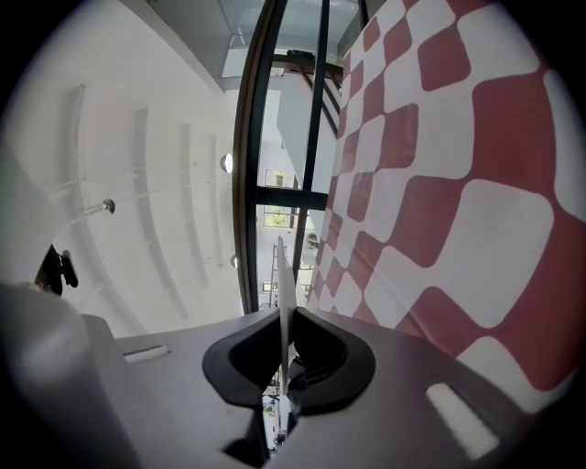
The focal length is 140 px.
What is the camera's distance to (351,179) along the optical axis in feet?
0.822

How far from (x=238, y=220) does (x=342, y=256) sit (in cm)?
34.5

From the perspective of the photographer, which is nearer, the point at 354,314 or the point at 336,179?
the point at 354,314

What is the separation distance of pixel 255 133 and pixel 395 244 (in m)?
0.441

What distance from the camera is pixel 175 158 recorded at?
7.956ft

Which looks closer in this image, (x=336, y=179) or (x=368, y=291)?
(x=368, y=291)

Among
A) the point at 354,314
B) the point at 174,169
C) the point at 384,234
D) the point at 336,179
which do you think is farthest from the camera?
the point at 174,169

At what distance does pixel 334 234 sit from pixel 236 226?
1.053 feet

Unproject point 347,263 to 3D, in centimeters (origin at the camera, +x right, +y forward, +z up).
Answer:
(9.9, 24.8, -4.8)

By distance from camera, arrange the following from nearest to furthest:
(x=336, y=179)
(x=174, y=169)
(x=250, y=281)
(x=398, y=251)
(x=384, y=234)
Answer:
(x=398, y=251)
(x=384, y=234)
(x=336, y=179)
(x=250, y=281)
(x=174, y=169)

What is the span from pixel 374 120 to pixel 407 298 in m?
0.261

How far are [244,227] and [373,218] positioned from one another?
1.272 feet

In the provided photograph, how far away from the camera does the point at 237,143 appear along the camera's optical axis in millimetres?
345

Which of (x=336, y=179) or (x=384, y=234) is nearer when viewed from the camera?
(x=384, y=234)

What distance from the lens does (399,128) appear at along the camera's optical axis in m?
0.122

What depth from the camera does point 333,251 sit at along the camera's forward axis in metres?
0.314

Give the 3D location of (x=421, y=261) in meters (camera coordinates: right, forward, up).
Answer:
(0.122, 0.104, -0.023)

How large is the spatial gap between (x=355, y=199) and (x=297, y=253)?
1.169 feet

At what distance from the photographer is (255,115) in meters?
0.320

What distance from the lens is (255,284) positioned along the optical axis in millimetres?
573

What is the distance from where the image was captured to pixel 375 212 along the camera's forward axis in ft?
0.585

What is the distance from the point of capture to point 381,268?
0.528 feet

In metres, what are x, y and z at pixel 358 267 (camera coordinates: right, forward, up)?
(0.105, 0.213, -0.050)
